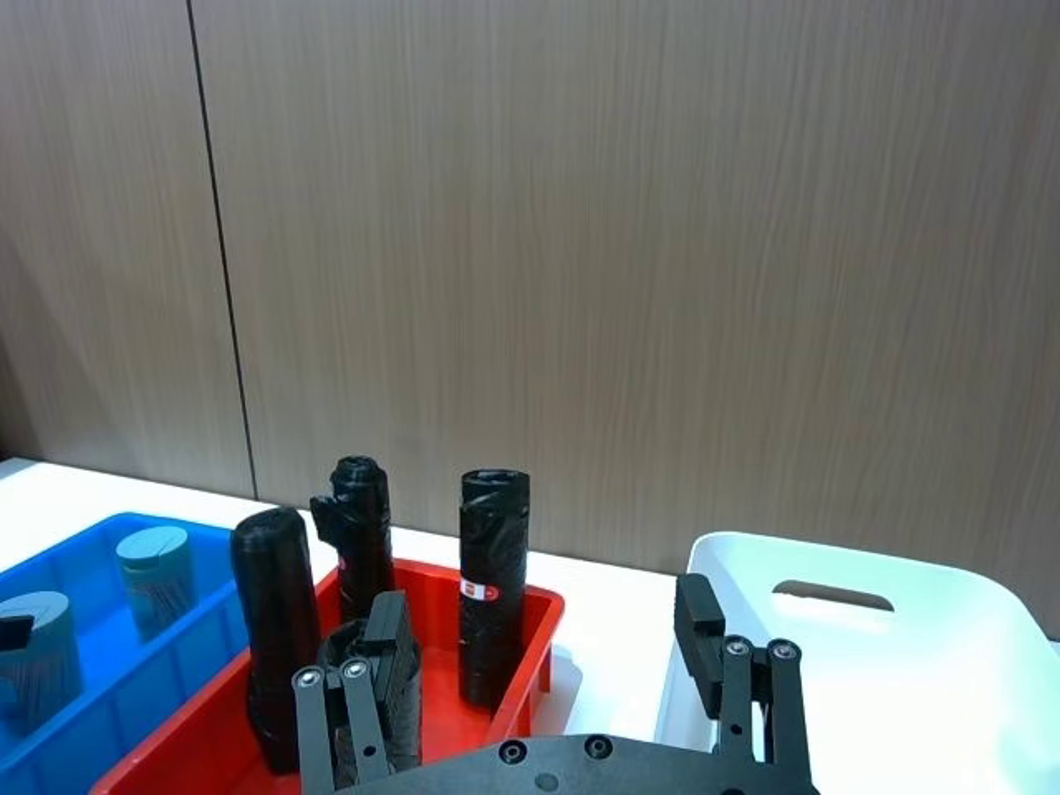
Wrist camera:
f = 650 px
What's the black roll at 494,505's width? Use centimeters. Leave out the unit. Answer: 4.1
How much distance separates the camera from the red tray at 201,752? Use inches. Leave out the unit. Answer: 14.2
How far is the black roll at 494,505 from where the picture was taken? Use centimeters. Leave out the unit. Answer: 41.3
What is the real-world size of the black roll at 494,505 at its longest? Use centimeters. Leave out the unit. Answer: 16.2
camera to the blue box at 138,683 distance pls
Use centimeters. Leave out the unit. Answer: 39.1
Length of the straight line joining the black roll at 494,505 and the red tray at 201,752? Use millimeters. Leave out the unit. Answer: 214
